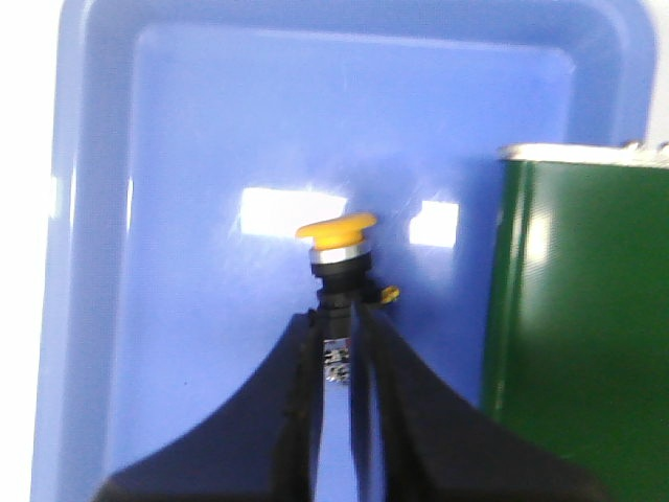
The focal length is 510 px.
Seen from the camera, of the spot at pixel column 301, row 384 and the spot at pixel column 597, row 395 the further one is the spot at pixel column 597, row 395.
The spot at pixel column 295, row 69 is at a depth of 9.7 in.
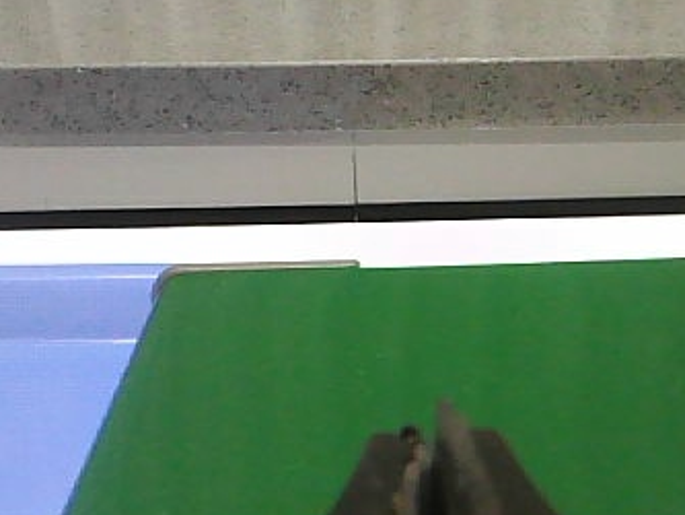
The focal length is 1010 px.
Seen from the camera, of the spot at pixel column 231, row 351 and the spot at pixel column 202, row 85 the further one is the spot at pixel column 202, row 85.
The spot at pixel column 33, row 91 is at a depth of 22.0 in.
